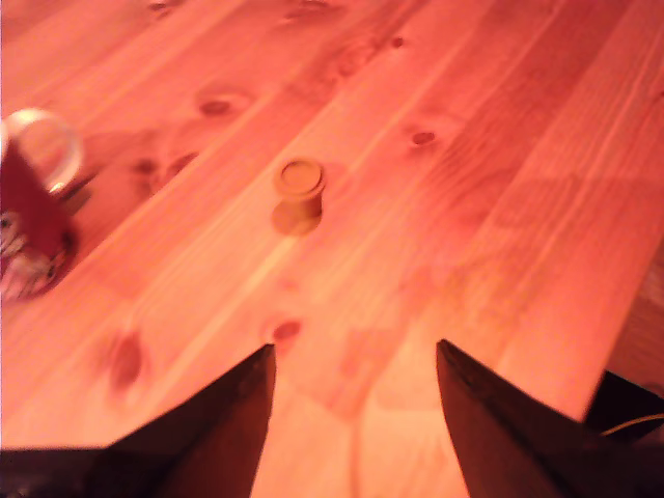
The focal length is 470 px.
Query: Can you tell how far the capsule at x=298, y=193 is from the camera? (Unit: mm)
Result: It's roughly 262 millimetres from the lens.
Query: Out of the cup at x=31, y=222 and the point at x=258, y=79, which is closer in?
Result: The cup at x=31, y=222.
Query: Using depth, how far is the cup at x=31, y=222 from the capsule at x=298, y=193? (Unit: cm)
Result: roughly 14 centimetres
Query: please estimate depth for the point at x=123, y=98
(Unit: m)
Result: 0.36 metres or so.
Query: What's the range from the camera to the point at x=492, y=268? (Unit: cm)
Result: Its depth is about 26 centimetres.
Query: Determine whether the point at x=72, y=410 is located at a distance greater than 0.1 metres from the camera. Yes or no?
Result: yes
